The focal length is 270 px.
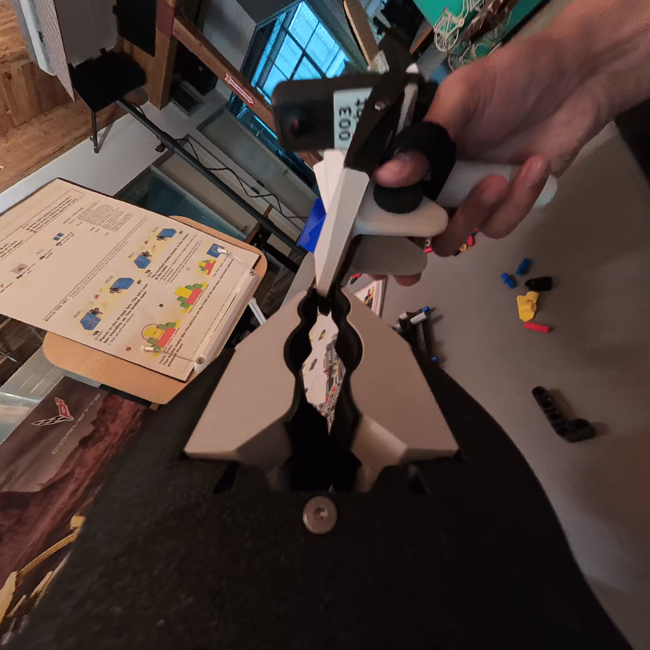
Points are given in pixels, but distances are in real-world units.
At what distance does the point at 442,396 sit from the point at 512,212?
0.478 ft

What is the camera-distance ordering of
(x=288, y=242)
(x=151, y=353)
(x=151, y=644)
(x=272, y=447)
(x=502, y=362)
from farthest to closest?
(x=288, y=242), (x=151, y=353), (x=502, y=362), (x=272, y=447), (x=151, y=644)

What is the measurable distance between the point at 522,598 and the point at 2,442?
0.430 meters

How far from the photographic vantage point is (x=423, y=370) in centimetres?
8.8

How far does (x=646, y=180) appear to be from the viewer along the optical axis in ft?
0.612

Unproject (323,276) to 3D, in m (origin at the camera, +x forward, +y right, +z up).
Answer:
(0.133, -0.001, 0.024)

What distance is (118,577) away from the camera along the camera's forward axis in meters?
0.042

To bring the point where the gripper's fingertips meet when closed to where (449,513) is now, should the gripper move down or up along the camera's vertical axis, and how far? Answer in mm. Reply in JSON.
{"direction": "down", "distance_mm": 49}

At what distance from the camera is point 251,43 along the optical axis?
4.392 meters

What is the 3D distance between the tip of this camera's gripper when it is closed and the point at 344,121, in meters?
0.148

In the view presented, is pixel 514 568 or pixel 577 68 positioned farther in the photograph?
pixel 577 68

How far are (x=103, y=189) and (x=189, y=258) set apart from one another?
4284 millimetres

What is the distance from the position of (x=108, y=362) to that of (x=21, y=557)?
0.757ft

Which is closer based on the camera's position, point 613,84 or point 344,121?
point 613,84

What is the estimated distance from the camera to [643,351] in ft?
0.466

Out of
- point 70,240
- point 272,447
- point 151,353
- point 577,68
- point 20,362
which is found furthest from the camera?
point 20,362

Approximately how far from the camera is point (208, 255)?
1.751 feet

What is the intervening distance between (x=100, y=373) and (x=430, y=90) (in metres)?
0.514

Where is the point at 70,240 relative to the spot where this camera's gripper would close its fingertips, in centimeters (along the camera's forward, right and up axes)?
(33.5, -45.5, 13.7)

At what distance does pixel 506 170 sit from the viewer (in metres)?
0.164

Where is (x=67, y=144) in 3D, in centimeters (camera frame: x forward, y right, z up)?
(337.1, -318.2, 222.8)

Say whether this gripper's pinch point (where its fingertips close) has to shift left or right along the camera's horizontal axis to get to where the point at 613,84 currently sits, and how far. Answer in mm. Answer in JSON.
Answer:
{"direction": "right", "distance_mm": 154}

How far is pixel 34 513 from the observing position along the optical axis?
0.265m

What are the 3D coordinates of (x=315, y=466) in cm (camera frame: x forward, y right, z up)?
(21.4, -0.7, -11.1)

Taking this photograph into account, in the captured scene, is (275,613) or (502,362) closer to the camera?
(275,613)

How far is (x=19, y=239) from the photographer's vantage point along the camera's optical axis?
0.471 metres

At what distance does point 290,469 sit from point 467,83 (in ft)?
0.928
